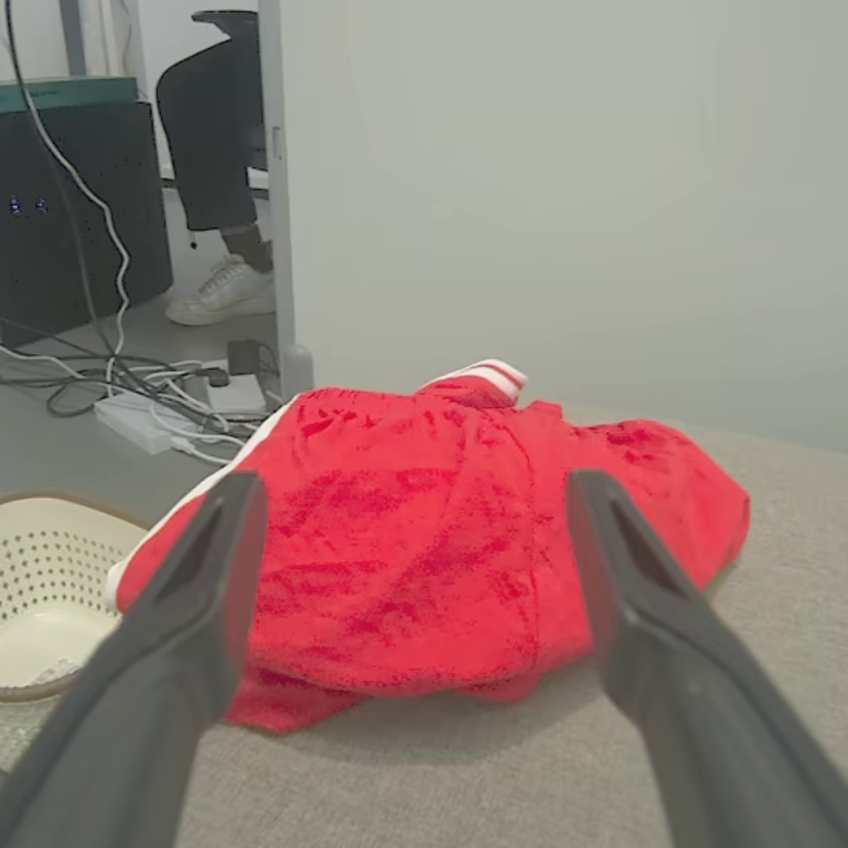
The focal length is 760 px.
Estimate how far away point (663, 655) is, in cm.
7.4
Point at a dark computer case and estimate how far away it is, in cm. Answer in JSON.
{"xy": [0, 198], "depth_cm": 137.9}
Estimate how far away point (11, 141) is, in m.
1.379
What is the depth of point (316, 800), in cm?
26.1
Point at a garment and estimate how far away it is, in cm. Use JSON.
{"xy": [206, 90], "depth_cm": 144.8}
